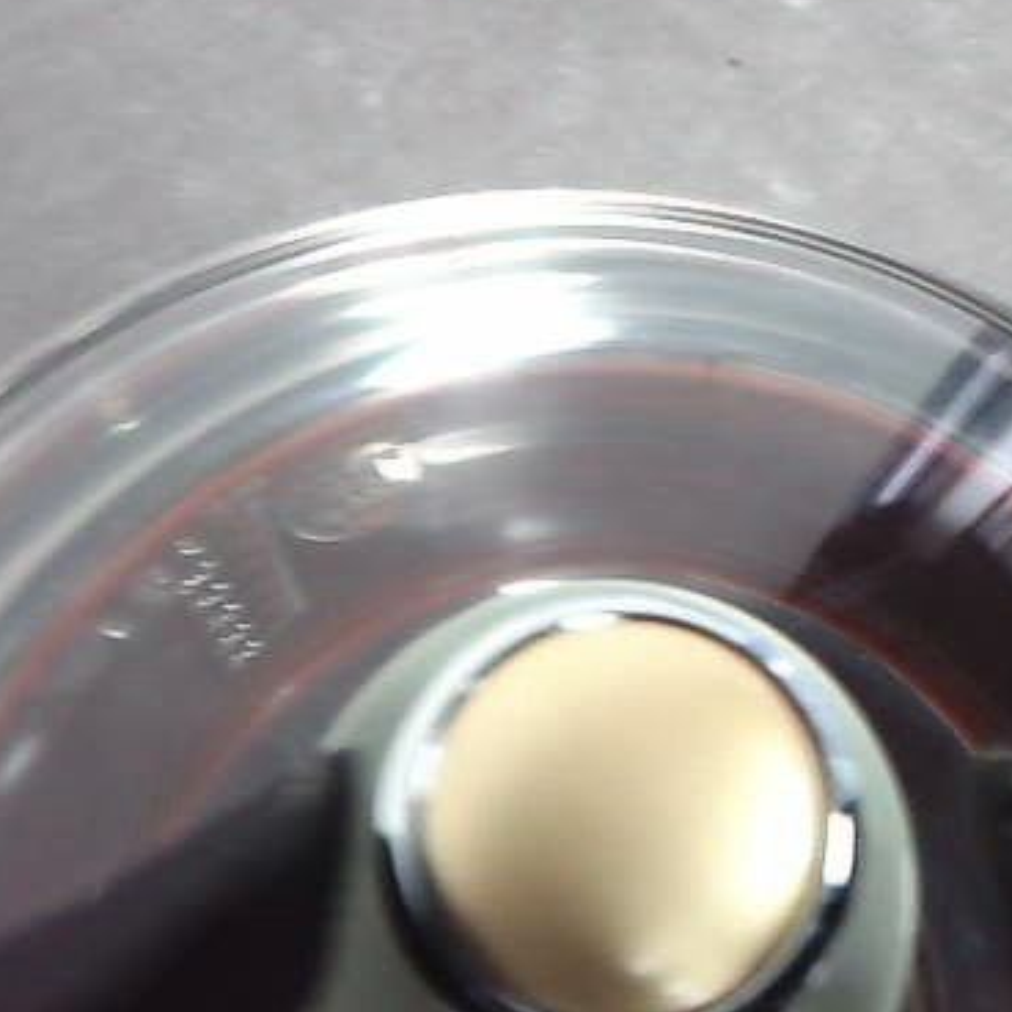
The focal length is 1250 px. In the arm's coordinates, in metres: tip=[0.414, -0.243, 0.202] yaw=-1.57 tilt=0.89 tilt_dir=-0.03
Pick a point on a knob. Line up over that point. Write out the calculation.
Knob: at (628, 820)
Spot straight below the gripper: (665, 784)
Offset right in the picture ≈ -0.004 m
Offset up in the picture ≈ -0.007 m
Picture right, in the arm's axes = (cos(yaw), sin(yaw)) = (cos(-1.57), sin(-1.57)) = (0.001, -1.000)
Picture up, in the arm's axes = (-sin(yaw), cos(yaw)) = (1.000, 0.001)
Move = offset right * picture right + offset up * picture up = -0.004 * (0.001, -1.000) + (-0.007) * (1.000, 0.001) = (-0.007, 0.004) m
New position = tip + move = (0.414, -0.243) + (-0.007, 0.004) = (0.407, -0.239) m
Distance to move = sqrt((-0.007)^2 + 0.004^2) = 0.008 m
Lined up to begin with (within 0.02 m)? 0.008 < 0.02, so yes
